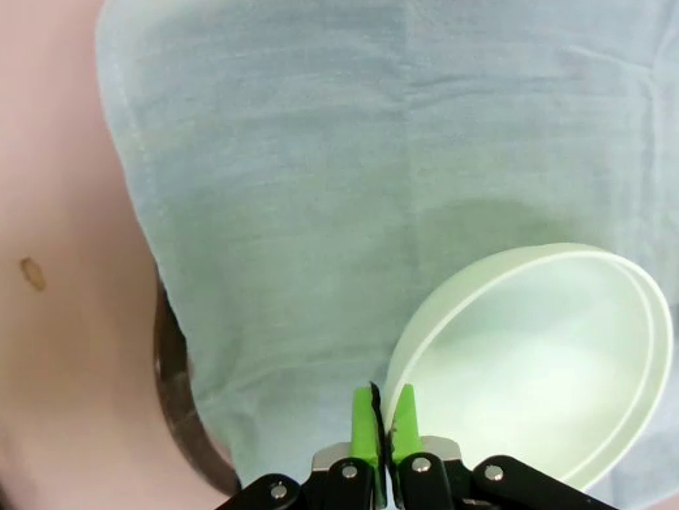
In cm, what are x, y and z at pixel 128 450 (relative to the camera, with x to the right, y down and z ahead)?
(-9.9, 9.1, 19.3)

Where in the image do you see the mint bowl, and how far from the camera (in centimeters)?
(550, 358), 17.0 centimeters

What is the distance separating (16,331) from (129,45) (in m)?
0.124

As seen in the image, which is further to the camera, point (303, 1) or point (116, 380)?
point (116, 380)

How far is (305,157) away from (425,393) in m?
0.094

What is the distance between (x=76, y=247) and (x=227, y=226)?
0.060 metres

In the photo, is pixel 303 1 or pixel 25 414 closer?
pixel 303 1

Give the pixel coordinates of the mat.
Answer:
[439, 116]

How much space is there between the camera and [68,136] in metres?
0.144

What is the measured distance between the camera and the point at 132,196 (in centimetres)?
15.3

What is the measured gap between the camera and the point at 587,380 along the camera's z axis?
0.556 ft

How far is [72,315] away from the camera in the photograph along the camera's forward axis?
166 millimetres

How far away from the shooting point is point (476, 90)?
0.514 ft

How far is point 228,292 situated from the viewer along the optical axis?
16.7 cm

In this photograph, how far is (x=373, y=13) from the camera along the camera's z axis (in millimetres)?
140

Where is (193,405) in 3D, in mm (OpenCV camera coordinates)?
(-62, 63, 187)

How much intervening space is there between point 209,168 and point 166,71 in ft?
0.117

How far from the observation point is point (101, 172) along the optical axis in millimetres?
151
